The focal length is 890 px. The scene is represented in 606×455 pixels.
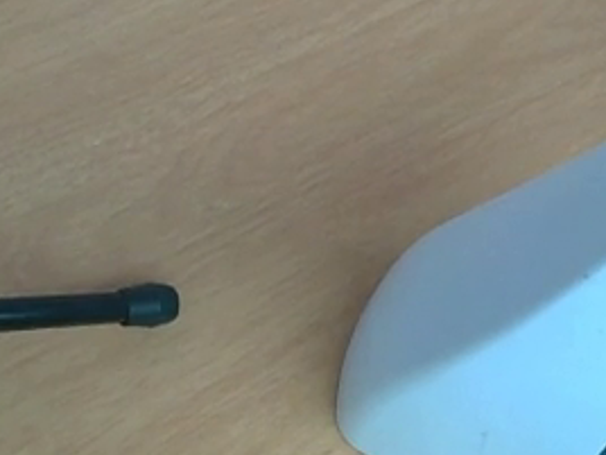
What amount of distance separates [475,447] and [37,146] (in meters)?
0.24

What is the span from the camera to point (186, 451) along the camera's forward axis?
1.203 ft

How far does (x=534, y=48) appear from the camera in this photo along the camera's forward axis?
48.1cm

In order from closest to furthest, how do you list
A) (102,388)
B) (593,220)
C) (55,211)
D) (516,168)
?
(593,220)
(102,388)
(55,211)
(516,168)

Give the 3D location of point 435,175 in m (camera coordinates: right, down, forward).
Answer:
(0.065, -0.026, 0.438)

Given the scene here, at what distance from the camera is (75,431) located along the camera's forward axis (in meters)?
0.36

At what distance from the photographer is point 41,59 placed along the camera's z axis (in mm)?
434

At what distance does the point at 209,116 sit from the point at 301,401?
0.15 metres

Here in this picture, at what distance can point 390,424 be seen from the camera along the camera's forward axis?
13.43 inches

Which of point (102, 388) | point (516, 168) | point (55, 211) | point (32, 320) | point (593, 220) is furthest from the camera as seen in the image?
point (516, 168)

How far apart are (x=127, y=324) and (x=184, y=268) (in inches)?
1.64

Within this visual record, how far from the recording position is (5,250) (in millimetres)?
391

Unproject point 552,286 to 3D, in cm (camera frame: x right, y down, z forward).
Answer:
(6.8, 1.6, 24.6)

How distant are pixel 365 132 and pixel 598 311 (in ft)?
0.72

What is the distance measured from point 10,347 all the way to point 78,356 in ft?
0.09

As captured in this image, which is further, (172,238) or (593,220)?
(172,238)

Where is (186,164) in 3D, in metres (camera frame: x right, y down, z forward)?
(-0.056, -0.031, 0.422)

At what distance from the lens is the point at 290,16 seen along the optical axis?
46.6 cm

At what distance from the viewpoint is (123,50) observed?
1.454 feet

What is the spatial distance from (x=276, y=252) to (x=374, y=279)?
4.6 cm

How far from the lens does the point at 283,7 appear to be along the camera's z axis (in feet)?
1.54

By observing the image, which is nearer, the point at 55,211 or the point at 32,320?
the point at 32,320

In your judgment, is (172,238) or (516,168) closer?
(172,238)
